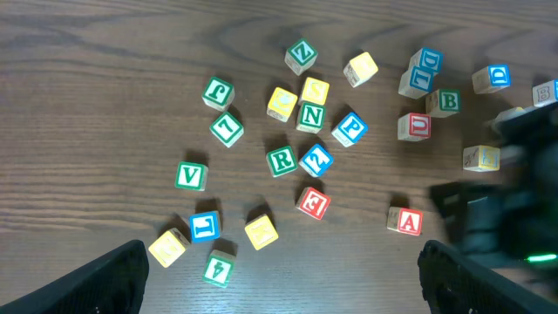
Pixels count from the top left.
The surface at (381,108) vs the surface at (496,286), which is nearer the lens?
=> The surface at (496,286)
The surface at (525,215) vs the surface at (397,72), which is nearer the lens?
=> The surface at (525,215)
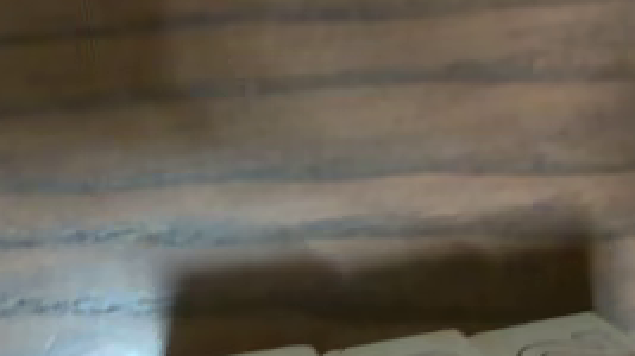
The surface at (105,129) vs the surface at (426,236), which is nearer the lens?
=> The surface at (105,129)
